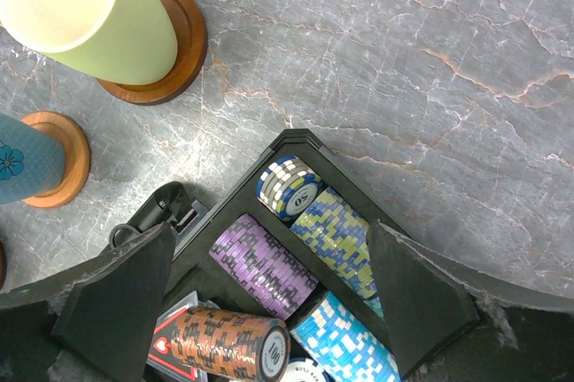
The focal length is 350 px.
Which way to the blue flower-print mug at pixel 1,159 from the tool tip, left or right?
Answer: Left, that's it.
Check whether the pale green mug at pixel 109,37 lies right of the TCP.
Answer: No.
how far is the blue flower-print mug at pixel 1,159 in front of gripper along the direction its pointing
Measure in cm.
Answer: 8.5cm along the approach axis.
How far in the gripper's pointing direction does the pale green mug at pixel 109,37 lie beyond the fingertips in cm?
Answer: About 11.9cm.
